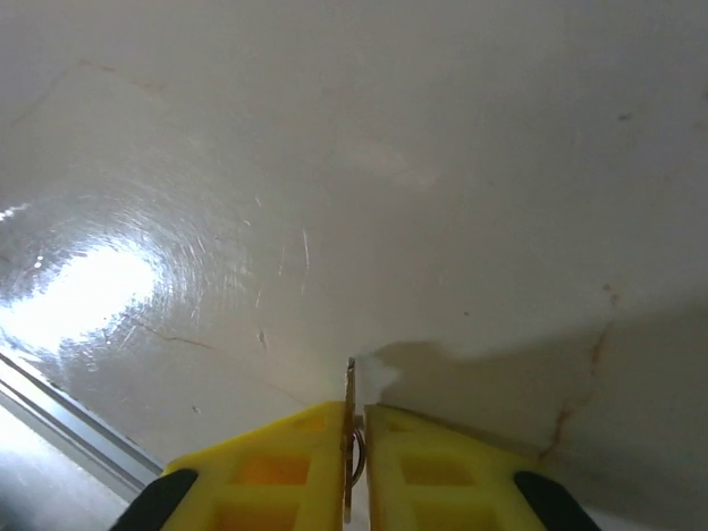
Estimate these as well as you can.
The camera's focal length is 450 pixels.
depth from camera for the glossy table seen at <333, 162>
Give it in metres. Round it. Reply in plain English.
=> The photo places the glossy table seen at <333, 162> at a depth of 0.07 meters.
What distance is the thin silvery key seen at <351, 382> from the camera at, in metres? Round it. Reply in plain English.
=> The thin silvery key seen at <351, 382> has a depth from the camera of 0.09 meters.
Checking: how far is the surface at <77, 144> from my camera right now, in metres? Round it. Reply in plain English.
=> Relative to the camera, the surface at <77, 144> sits at a depth of 0.09 meters.
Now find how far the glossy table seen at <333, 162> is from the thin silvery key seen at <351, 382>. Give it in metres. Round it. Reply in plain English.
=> The 3D distance between the thin silvery key seen at <351, 382> and the glossy table seen at <333, 162> comes to 0.04 meters.
